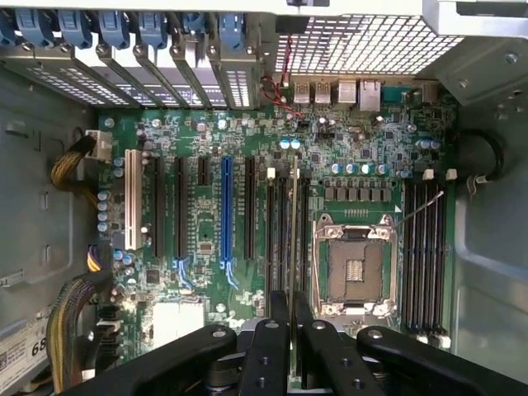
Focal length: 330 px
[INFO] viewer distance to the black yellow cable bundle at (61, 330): 20.9 centimeters.
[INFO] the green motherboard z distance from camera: 28.3 centimeters.
